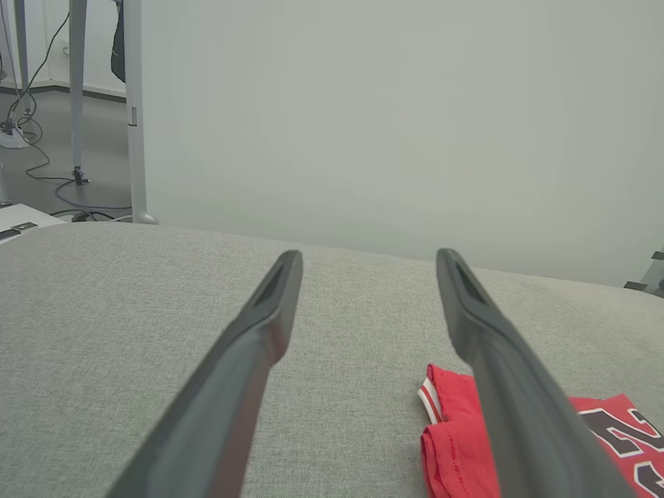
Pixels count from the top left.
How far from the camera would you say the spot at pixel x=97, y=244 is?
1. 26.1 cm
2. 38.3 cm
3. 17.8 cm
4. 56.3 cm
2
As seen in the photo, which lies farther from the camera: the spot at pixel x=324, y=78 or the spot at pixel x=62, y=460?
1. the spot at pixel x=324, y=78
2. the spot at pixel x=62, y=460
1
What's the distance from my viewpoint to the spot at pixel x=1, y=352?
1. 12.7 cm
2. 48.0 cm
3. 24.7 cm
3
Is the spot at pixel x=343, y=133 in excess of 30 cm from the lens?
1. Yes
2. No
1
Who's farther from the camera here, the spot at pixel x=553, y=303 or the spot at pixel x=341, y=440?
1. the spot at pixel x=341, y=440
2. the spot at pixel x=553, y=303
2
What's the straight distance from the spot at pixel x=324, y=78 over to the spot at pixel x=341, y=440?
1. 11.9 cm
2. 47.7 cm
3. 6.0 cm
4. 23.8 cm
2
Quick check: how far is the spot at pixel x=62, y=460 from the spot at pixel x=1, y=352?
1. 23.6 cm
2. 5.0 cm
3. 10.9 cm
3
